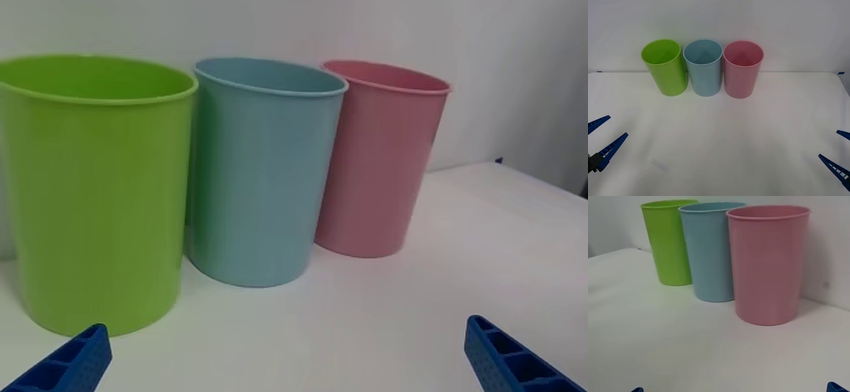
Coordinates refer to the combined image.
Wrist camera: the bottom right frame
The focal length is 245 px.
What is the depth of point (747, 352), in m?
0.46
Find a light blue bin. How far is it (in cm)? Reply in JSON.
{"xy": [710, 250], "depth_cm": 55.4}
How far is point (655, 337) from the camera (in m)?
0.51
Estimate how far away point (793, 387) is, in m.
0.38
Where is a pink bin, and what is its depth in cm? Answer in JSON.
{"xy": [768, 264], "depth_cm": 45.3}
